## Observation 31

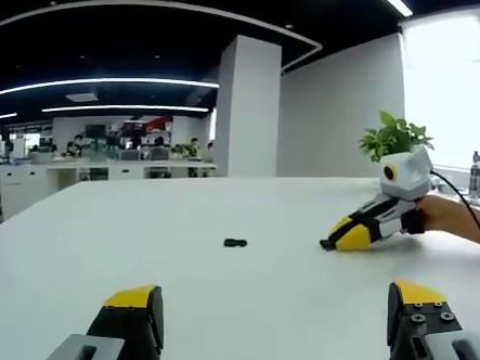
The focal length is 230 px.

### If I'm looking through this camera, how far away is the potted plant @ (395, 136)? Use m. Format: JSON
{"result_m": 0.82}

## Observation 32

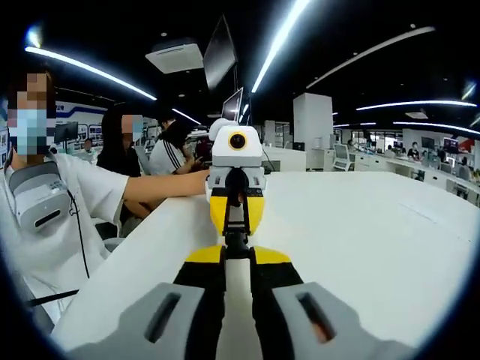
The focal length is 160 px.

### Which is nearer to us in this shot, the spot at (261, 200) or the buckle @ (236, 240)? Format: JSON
{"result": "buckle @ (236, 240)"}

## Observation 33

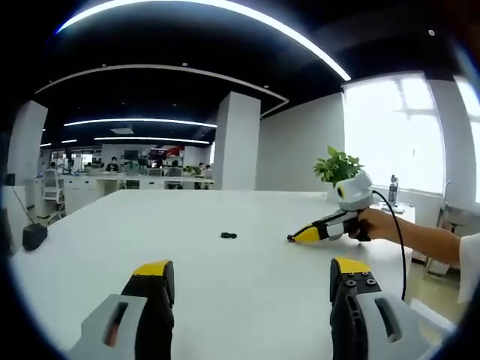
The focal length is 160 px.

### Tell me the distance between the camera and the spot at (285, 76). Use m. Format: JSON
{"result_m": 2.30}

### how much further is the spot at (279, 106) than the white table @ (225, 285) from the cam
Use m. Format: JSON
{"result_m": 3.12}

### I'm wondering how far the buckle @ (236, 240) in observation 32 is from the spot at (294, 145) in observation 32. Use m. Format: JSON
{"result_m": 5.19}

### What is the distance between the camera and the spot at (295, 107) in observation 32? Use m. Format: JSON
{"result_m": 4.74}

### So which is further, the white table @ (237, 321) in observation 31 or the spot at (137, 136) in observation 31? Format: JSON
{"result": "spot at (137, 136) in observation 31"}

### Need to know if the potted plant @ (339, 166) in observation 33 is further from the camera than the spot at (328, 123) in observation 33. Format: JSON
{"result": false}

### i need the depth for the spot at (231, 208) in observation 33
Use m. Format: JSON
{"result_m": 0.57}

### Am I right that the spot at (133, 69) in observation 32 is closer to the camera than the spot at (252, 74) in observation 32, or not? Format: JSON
{"result": true}

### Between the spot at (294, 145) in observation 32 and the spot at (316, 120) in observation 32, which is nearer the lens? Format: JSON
{"result": "spot at (316, 120) in observation 32"}

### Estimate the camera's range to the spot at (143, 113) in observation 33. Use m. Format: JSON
{"result_m": 3.71}

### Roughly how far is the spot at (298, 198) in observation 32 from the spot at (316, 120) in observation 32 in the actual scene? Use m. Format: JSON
{"result_m": 4.73}

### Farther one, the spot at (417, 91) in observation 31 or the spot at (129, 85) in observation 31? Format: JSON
{"result": "spot at (129, 85) in observation 31"}

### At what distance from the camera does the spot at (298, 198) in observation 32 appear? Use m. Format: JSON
{"result_m": 0.36}

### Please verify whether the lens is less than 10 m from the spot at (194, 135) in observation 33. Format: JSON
{"result": true}

